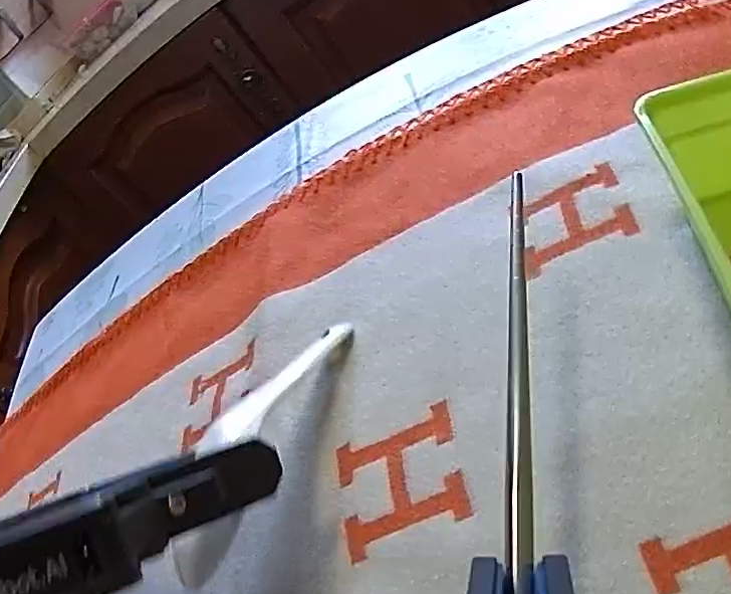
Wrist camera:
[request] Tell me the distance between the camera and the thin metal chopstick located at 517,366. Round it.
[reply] about 6in
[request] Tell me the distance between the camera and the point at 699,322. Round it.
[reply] about 7in
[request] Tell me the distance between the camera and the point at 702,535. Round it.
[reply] about 5in
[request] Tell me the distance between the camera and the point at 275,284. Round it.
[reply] about 12in
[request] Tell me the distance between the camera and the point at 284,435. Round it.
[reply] about 9in
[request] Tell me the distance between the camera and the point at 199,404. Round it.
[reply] about 11in
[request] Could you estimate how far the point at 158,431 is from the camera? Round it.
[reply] about 12in
